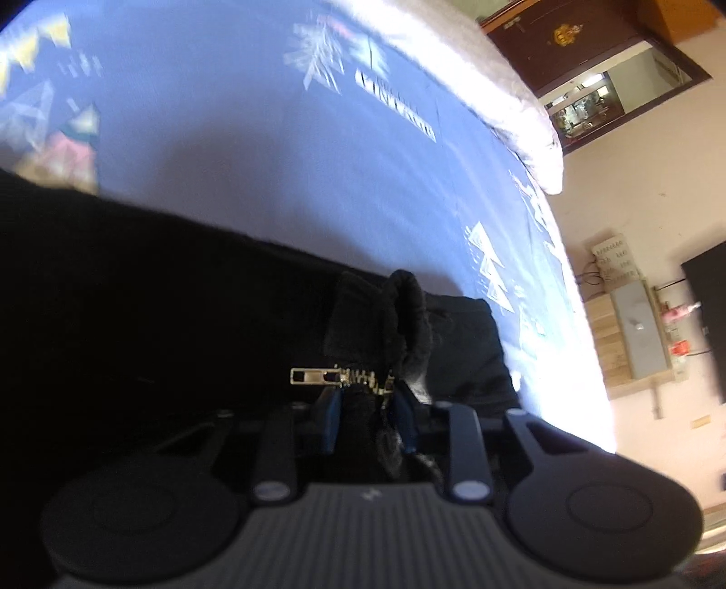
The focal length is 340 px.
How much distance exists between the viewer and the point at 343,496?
0.189ft

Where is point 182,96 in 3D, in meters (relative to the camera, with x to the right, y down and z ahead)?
(-0.138, -0.157, 0.181)

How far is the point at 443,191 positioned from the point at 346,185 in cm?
17.7

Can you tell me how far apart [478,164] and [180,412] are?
1.951 feet

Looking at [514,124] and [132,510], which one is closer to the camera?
[132,510]

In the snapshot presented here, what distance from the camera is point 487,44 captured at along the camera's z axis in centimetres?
91.2

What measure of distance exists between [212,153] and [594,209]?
199.3 centimetres

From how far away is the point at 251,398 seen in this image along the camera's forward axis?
145 millimetres

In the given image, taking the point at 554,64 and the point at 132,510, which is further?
the point at 554,64

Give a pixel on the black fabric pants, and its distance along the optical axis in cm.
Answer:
[136, 290], 12.9 cm

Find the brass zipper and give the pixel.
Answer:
(338, 377)

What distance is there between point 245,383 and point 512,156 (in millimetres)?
921

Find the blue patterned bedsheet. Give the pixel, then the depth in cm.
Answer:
(236, 150), 20.1 cm

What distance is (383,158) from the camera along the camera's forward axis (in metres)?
0.329

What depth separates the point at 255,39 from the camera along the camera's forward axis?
0.260 m

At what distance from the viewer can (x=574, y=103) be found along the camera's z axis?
2747 millimetres

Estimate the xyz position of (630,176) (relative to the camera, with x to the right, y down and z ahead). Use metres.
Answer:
(1.474, -0.778, 1.388)

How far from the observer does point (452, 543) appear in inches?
1.78

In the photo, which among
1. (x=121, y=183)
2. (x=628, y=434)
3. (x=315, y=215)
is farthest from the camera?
(x=628, y=434)

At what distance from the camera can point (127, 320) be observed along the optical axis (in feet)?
0.402
